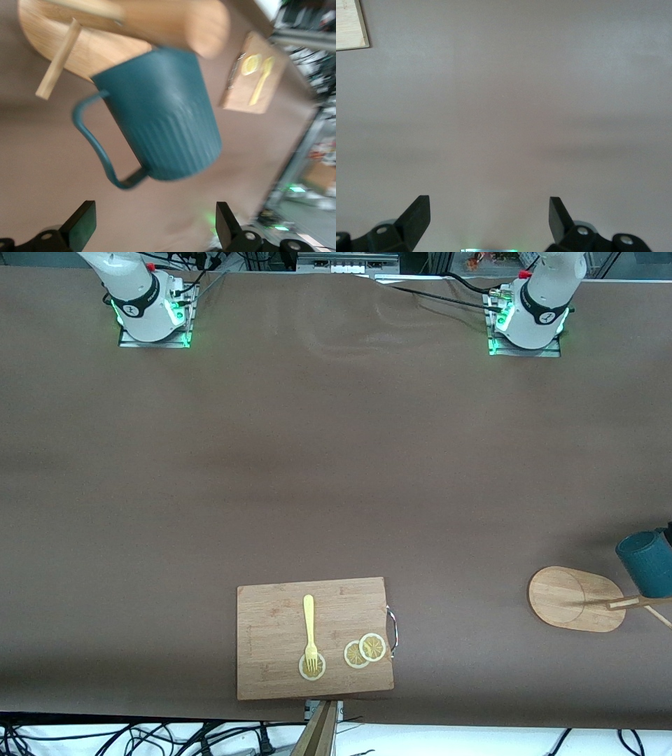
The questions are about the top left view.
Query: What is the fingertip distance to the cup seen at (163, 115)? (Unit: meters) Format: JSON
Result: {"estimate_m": 0.075}
